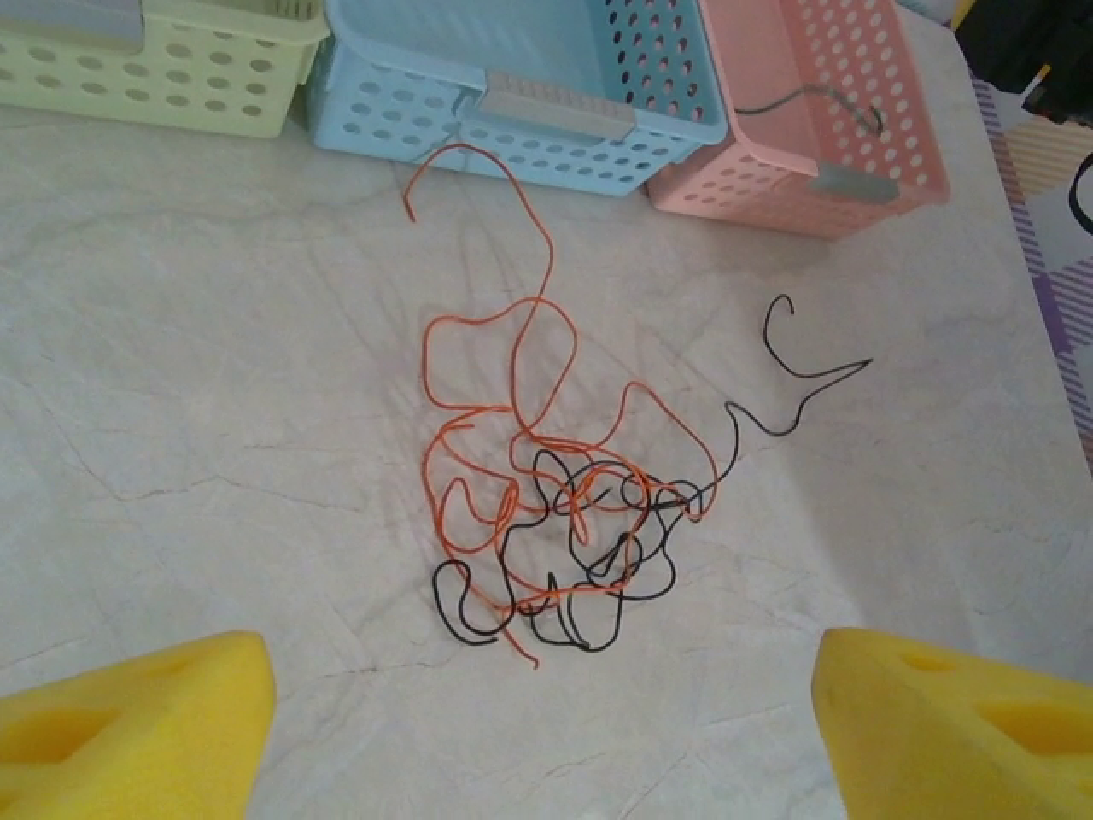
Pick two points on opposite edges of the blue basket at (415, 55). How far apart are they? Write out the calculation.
Actual span ≈ 21.0 cm
Opposite edges: (308, 97), (721, 97)
Span in the image = 721 - 308 = 413 px
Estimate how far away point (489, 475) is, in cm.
32.8
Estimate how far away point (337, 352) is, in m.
0.308
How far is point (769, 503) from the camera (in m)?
0.413
